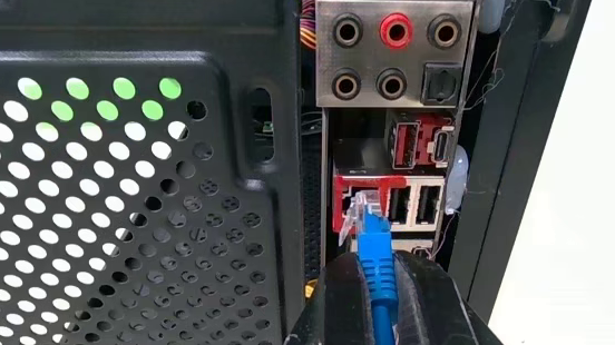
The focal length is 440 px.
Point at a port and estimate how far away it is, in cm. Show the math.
Pixel: (429, 196)
Opposite edges: (426, 223), (430, 186)
Size in the image = √((430 − 426)² + (223 − 186)²) = 37 px
Actual size ≈ 1.0 cm
Distance = focal length × actual size / size in the image = 440 × 1.0 / 37 = 11.9 cm
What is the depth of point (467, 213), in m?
0.132
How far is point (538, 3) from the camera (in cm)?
10.0
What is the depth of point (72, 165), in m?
0.104
